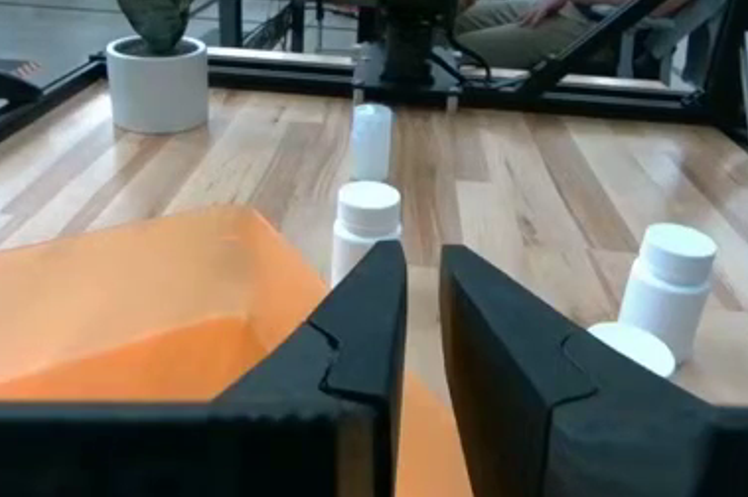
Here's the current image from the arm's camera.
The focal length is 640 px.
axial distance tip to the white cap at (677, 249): 19.6 centimetres
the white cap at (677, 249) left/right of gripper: Right
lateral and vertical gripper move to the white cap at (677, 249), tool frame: 14.7 centimetres right, 9.5 centimetres down
